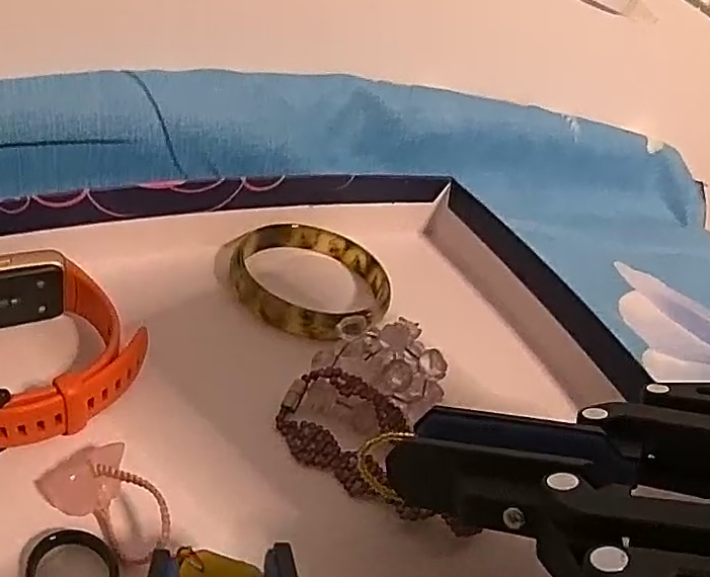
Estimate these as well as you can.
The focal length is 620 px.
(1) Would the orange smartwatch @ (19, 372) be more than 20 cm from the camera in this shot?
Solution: nope
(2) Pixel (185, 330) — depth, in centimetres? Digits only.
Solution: 20
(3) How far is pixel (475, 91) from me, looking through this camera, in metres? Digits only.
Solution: 0.40
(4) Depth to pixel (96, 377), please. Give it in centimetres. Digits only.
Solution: 15
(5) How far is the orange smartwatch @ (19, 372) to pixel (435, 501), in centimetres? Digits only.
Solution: 12
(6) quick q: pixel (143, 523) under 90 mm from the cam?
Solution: nope
